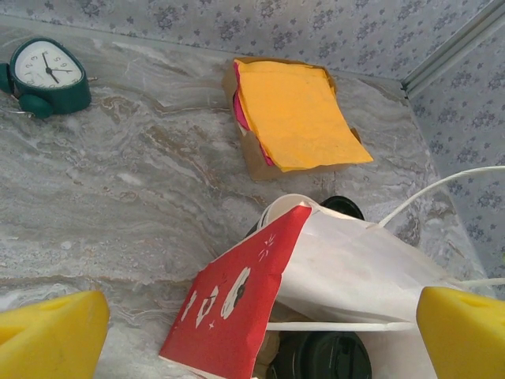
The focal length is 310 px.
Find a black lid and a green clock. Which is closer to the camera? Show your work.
Black lid: at (323, 358), depth ≈ 30.5 cm
Green clock: at (43, 75), depth ≈ 39.0 cm
Depths: 30.5 < 39.0
Closer: black lid
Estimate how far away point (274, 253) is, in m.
0.19
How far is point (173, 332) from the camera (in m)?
0.35
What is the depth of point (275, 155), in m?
0.46
